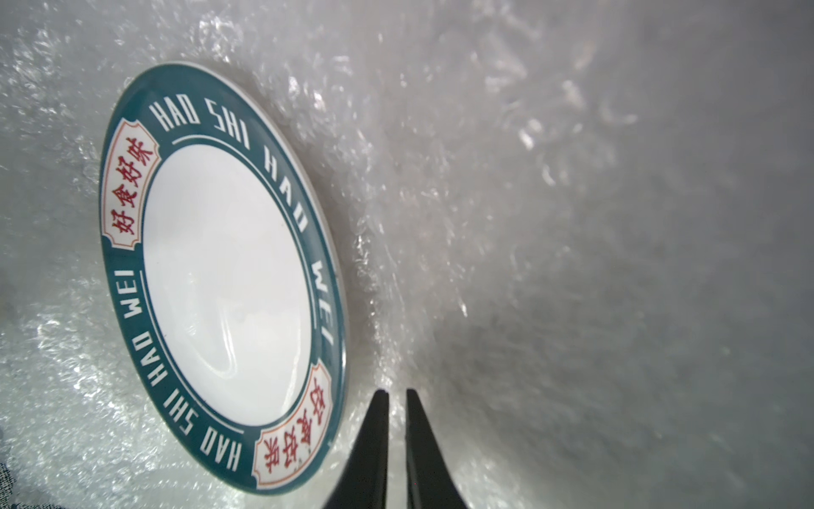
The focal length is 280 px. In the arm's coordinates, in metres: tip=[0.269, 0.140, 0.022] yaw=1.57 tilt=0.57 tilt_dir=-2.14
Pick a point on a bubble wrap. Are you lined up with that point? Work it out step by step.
Bubble wrap: at (558, 160)
Spot straight below the gripper: (412, 391)
Offset right in the picture ≈ 0.040 m
Offset up in the picture ≈ 0.074 m
Picture right, in the arm's axes = (cos(yaw), sin(yaw)) = (cos(1.57), sin(1.57)) = (0.001, 1.000)
Picture up, in the arm's axes = (-sin(yaw), cos(yaw)) = (-1.000, 0.001)
Move = offset right × picture right + offset up × picture up = 0.040 × (0.001, 1.000) + 0.074 × (-1.000, 0.001) = (-0.074, 0.040) m
Target = tip + move = (0.269, 0.140) + (-0.074, 0.040) = (0.195, 0.180) m
Length of the move = √((-0.074)² + 0.040²) = 0.084 m
Lined up (within 0.02 m)? 0.084 ≥ 0.02, so no
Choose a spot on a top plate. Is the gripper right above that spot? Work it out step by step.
Top plate: at (221, 264)
Spot straight below the gripper: (412, 391)
Offset right in the picture ≈ -0.104 m
Offset up in the picture ≈ 0.034 m
Picture right, in the arm's axes = (cos(yaw), sin(yaw)) = (cos(1.57), sin(1.57)) = (0.001, 1.000)
Picture up, in the arm's axes = (-sin(yaw), cos(yaw)) = (-1.000, 0.001)
Move = offset right × picture right + offset up × picture up = -0.104 × (0.001, 1.000) + 0.034 × (-1.000, 0.001) = (-0.034, -0.104) m
Target = tip + move = (0.269, 0.140) + (-0.034, -0.104) = (0.235, 0.036) m
Length of the move = √((-0.034)² + (-0.104)²) = 0.109 m
Lined up (within 0.02 m)? 0.109 ≥ 0.02, so no
